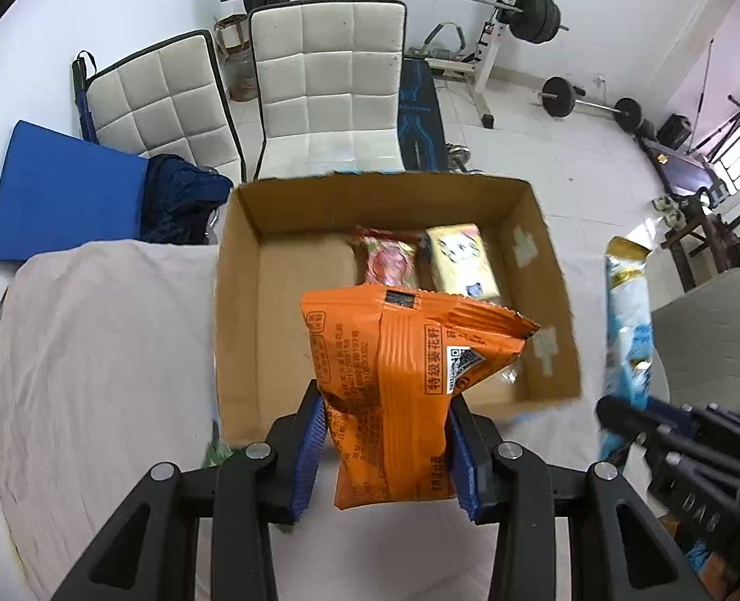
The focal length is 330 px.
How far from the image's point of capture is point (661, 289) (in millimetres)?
1265

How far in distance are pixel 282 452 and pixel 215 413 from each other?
30.9 cm

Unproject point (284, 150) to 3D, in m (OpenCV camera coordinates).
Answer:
(-0.247, -0.425, 0.851)

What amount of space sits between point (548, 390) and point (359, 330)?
1.008 ft

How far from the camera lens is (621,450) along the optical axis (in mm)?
127

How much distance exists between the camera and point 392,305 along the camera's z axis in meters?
0.099

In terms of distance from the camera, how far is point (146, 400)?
32.7 cm

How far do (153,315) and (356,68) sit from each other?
746 millimetres

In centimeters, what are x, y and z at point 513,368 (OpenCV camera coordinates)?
(17.2, 8.2, 36.6)

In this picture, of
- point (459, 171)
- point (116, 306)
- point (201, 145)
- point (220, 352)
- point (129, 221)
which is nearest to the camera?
point (220, 352)

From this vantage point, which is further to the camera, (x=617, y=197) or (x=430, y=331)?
(x=617, y=197)

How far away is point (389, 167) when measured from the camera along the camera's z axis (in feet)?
2.785

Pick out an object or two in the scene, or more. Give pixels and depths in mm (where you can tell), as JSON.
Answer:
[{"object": "cloth-covered tabletop", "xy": [100, 366], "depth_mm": 332}, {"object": "blue mat", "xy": [62, 194]}, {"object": "orange snack bag", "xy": [406, 371], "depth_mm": 91}, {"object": "cardboard box", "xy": [250, 312], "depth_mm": 348}, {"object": "red snack packet", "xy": [387, 261], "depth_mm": 372}, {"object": "yellow tissue pack", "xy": [460, 259], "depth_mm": 351}]

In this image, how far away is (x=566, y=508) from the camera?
0.061m

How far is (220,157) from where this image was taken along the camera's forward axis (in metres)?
0.803

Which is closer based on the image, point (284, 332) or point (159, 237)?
point (284, 332)

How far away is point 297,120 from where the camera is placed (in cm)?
82.6

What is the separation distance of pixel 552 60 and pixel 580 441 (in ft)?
7.575
